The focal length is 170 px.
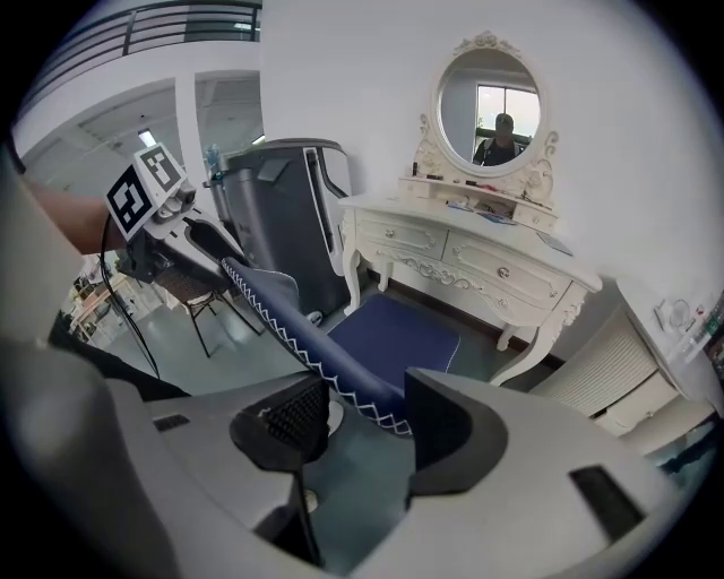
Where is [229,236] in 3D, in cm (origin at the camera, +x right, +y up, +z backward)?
(-21.6, 8.1, -22.0)

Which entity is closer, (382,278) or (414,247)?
(414,247)

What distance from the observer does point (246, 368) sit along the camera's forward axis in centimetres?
87.1

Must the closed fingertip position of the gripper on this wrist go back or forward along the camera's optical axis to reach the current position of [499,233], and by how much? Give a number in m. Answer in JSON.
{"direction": "forward", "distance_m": 0.315}

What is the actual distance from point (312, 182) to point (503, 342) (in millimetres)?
1391

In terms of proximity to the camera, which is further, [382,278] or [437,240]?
[382,278]

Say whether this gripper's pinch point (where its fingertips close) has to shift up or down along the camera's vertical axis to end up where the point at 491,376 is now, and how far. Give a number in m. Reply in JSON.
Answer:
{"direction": "down", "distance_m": 0.457}

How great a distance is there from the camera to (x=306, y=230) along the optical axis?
0.813 m

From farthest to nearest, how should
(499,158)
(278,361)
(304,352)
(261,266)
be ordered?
1. (278,361)
2. (261,266)
3. (499,158)
4. (304,352)

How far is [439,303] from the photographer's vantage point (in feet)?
3.828

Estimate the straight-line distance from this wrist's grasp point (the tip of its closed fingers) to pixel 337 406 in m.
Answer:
0.799

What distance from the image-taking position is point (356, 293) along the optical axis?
3.419ft

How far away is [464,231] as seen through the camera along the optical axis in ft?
1.506

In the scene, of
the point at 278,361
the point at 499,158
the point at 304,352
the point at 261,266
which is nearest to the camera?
the point at 304,352

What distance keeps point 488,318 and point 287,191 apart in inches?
52.61

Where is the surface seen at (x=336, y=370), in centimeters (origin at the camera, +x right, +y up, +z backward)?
(-1.6, -4.4, -8.6)

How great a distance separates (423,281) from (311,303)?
77.4cm

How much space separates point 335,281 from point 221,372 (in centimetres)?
96.6

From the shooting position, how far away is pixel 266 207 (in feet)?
2.092

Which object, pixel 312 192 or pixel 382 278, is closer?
pixel 312 192

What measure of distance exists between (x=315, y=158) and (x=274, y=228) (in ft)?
1.268

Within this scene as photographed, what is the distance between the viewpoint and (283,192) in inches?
25.77

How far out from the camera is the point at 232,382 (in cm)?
79.3

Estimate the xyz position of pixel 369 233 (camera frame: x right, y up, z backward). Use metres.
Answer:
(0.010, 0.227, -0.687)

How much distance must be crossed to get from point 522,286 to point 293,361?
3.651 ft

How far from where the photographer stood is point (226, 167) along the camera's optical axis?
1.589 ft

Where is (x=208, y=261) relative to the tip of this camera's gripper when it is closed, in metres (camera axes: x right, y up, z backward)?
(-0.183, 0.085, -0.055)
